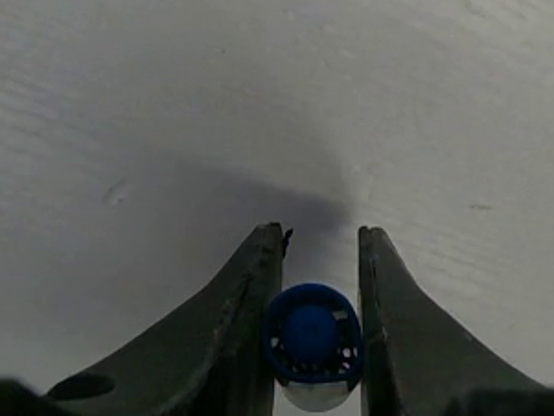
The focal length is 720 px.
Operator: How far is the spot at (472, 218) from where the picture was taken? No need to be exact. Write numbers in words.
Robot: Seventeen centimetres.
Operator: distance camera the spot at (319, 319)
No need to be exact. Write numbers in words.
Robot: Twelve centimetres.
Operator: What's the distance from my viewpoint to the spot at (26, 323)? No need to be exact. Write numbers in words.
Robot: Sixteen centimetres.
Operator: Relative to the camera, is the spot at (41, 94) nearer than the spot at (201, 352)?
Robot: No.
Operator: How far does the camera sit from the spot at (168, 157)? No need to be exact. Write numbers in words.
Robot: Fifteen centimetres.
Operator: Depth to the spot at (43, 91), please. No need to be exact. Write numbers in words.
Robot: Fourteen centimetres.
